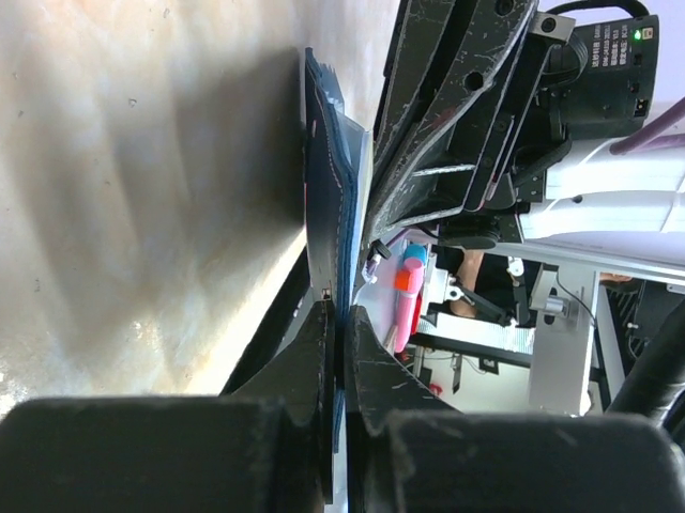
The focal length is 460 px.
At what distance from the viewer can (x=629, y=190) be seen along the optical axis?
349 mm

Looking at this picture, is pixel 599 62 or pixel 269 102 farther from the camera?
pixel 599 62

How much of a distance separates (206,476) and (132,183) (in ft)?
0.372

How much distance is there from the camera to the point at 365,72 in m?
0.372

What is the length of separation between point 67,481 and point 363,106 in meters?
0.386

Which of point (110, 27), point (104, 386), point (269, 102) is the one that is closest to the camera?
point (110, 27)

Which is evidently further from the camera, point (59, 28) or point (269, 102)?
point (269, 102)

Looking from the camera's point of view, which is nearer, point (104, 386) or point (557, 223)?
point (104, 386)

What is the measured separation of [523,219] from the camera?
400mm

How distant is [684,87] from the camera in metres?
0.626

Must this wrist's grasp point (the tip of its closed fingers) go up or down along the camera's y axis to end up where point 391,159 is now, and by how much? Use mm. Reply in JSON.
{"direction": "up", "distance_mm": 59}

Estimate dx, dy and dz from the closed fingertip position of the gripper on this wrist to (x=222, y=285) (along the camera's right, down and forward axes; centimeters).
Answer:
(-4.9, -0.7, 4.2)

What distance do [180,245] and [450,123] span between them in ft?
0.388

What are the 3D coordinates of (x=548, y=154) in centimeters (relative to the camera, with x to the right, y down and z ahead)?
(13.8, -6.9, 31.1)

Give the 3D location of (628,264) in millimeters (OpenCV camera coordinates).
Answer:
(471, 13, 760)

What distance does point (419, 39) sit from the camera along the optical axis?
20.0cm

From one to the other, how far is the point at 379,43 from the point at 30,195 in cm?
36.4

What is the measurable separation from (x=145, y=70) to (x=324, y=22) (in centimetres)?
16.1

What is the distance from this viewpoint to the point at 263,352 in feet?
0.869

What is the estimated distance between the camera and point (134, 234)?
0.131 m

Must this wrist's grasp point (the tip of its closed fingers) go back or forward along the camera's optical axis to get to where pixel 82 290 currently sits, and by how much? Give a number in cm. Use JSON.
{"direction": "back", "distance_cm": 3.4}

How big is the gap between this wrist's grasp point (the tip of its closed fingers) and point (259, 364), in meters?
0.126

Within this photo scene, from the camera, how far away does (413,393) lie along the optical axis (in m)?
0.080

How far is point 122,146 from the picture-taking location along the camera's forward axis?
120 millimetres

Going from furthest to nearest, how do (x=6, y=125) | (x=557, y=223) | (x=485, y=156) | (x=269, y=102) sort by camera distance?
(x=557, y=223) → (x=485, y=156) → (x=269, y=102) → (x=6, y=125)

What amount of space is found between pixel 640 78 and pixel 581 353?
0.858 m

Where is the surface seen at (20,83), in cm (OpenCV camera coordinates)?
(-6.4, -3.4, 9.0)
